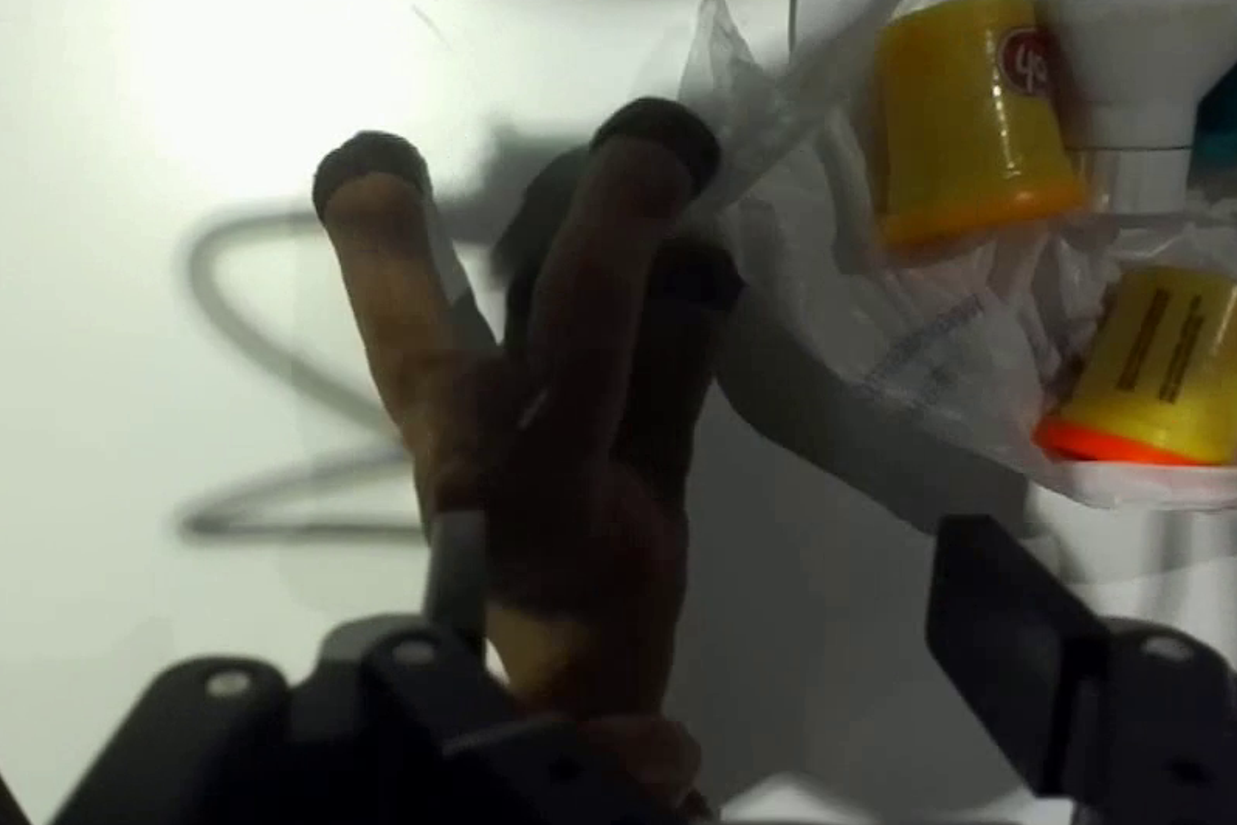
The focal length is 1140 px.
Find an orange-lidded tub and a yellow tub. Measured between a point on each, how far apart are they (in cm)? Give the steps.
Orange-lidded tub: at (1169, 357), depth ≈ 30.4 cm
Yellow tub: at (968, 117), depth ≈ 28.3 cm
Difference across the image ≈ 8.5 cm
Depth difference = 30.4 - 28.3 = 2.1 cm
Distance = √(difference across the image² + depth difference²) = √(8.5² + 2.1²) = 8.8 cm
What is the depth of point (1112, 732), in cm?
10.0
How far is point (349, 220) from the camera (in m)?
0.294
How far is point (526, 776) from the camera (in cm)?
9.3
